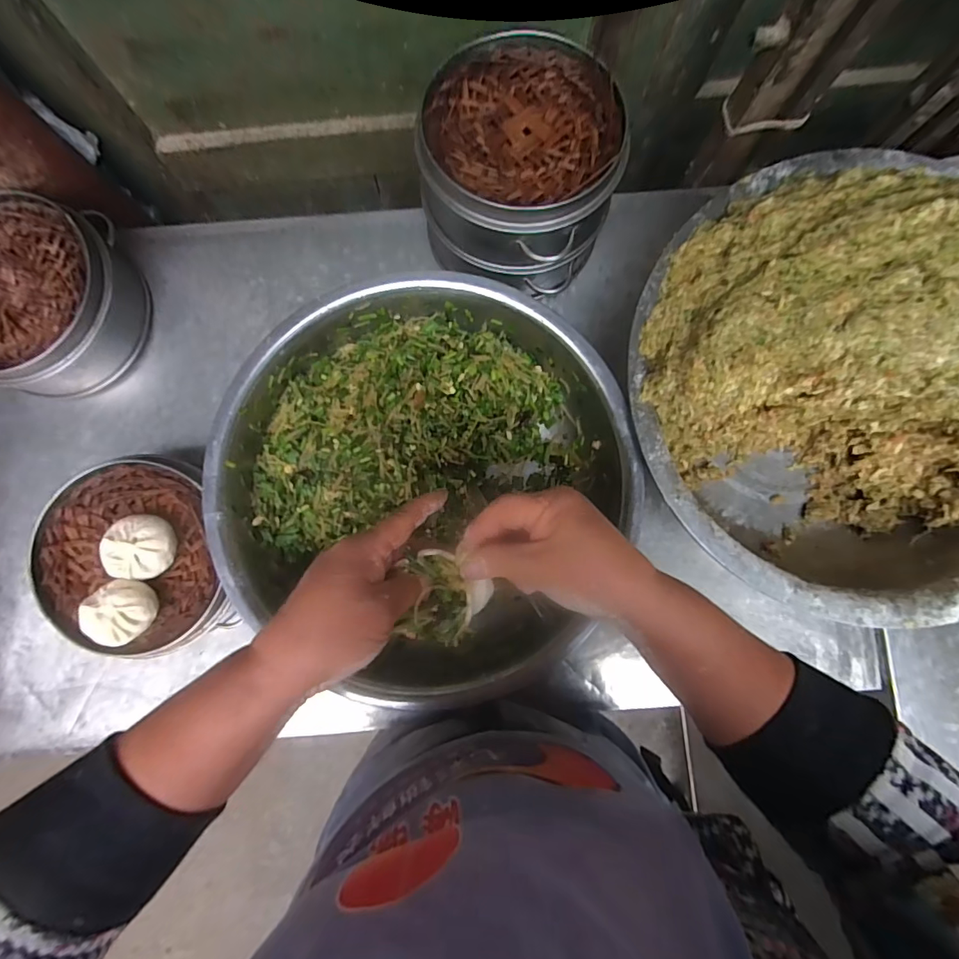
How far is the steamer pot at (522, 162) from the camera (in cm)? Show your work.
Edges: (534, 29), (534, 297)
Real size ≈ 27.8 cm
Size in pixels = 297 − 29 = 268 px
Focal length ≈ 470 px
Depth = focal length × real size / size in pixels = 470 × 27.8 / 268 = 48.8 cm
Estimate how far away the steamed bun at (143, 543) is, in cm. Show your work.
Edges: (98, 547), (177, 547)
Real size ≈ 7.5 cm
Size in pixels = 177 − 98 = 79 px
Depth = focal length × real size / size in pixels = 470 × 7.5 / 79 = 44.6 cm
